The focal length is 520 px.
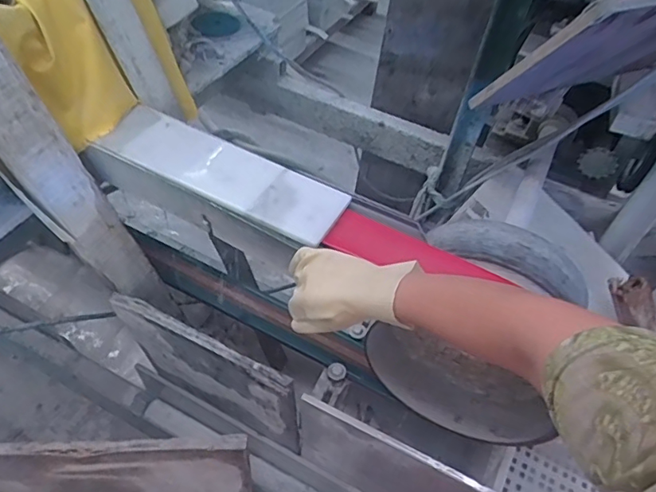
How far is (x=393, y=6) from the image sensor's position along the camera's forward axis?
1.22 metres

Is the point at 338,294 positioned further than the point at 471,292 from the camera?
Yes

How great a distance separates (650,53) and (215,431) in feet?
3.56

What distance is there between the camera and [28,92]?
0.58 meters

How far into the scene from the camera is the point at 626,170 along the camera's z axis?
127.2 cm

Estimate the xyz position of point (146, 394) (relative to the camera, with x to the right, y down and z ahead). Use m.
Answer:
(-0.374, 0.307, 1.064)

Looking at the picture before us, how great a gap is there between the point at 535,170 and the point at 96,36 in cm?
81.1

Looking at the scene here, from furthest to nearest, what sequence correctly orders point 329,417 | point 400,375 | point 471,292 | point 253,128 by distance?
point 253,128 → point 400,375 → point 329,417 → point 471,292

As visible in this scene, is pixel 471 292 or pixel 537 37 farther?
pixel 537 37

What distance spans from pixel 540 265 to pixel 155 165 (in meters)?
0.52

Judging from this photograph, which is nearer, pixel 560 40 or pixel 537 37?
pixel 560 40

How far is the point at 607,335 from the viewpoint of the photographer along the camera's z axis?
12.41 inches

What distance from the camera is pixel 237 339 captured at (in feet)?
4.26

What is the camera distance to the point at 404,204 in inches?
63.96

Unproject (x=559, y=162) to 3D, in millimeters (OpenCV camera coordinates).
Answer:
(516, -185, 1149)

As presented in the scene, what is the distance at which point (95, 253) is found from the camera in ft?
2.37

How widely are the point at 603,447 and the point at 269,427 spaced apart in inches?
26.53

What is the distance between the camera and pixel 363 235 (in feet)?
2.16

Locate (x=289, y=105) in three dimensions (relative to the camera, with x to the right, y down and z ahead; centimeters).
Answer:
(-10.3, -37.6, 138.0)

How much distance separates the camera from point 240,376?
0.73 metres

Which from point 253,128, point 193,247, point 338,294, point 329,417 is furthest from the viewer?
point 253,128

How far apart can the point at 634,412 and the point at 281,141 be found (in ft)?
6.11

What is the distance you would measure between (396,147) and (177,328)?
0.80 meters
